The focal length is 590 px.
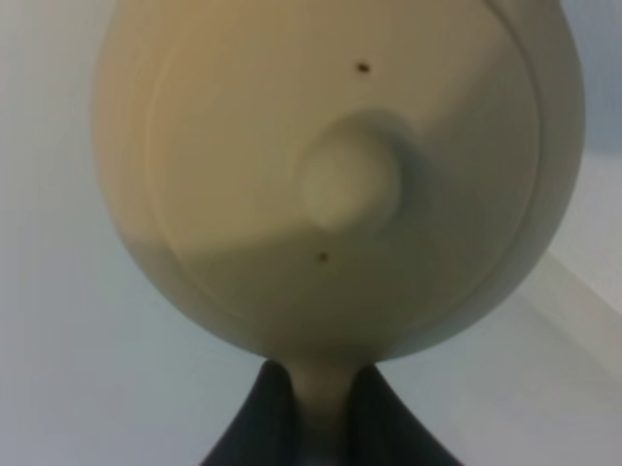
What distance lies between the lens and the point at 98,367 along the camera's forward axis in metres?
0.198

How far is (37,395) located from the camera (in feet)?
0.662

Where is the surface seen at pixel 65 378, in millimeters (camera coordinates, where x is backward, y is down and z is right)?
(-199, 50, -82)

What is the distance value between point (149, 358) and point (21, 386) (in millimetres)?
46

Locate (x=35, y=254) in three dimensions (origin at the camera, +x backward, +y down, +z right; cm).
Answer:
(-18.2, 0.8, -8.4)

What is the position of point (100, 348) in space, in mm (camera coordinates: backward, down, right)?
(-195, 39, -68)

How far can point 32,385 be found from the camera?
0.201 meters

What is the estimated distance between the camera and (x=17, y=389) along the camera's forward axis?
20.1 cm

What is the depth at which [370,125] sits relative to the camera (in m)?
0.089

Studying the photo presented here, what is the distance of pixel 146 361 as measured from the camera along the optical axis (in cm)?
19.6

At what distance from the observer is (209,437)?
0.662ft

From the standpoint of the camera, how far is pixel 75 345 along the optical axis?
19.5 cm

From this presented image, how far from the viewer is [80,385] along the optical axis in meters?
0.200
